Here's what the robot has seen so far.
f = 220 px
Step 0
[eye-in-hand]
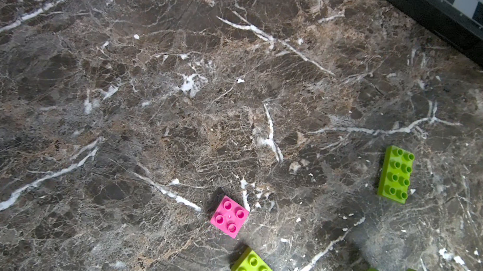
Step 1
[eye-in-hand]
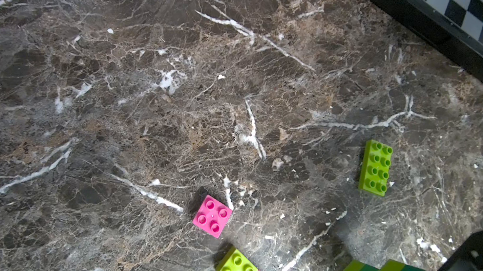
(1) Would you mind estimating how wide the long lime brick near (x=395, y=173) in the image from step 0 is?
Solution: 1.5 inches
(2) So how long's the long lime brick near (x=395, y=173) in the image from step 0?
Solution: 2.5 inches
